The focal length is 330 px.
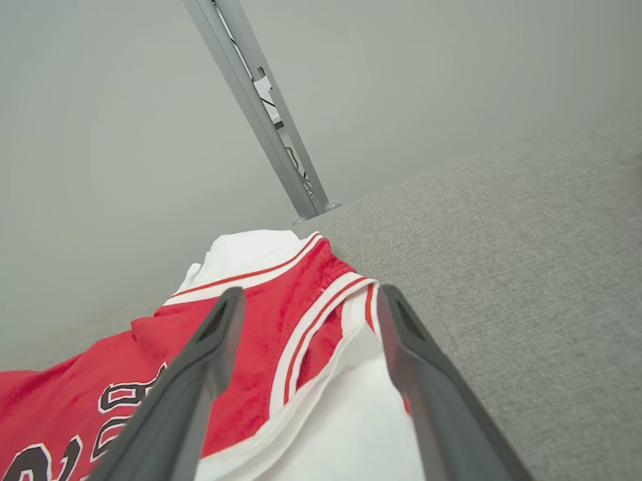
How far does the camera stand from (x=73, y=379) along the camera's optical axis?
248mm

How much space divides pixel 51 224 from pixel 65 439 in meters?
0.62

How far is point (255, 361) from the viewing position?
194 millimetres

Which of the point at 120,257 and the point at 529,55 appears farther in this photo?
the point at 120,257

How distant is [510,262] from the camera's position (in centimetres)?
19.1

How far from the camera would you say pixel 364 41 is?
20.86 inches

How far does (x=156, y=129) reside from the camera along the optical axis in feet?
1.89

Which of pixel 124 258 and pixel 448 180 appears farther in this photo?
pixel 124 258

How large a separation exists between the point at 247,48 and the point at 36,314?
2.626ft

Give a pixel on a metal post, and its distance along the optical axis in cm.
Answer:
[259, 113], 57.8 cm

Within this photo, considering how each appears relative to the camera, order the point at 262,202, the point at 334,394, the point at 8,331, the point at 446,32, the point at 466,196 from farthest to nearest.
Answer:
the point at 8,331, the point at 262,202, the point at 446,32, the point at 466,196, the point at 334,394

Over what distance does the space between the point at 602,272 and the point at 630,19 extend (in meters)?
0.59

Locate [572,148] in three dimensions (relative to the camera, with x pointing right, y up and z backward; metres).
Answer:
(0.193, 0.071, -0.265)

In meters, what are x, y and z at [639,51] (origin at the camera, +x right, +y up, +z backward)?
(0.499, 0.297, -0.537)

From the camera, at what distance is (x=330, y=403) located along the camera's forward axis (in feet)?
0.47

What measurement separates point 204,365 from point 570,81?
2.323 feet

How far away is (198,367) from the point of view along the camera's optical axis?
75mm

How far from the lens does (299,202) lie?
26.05 inches
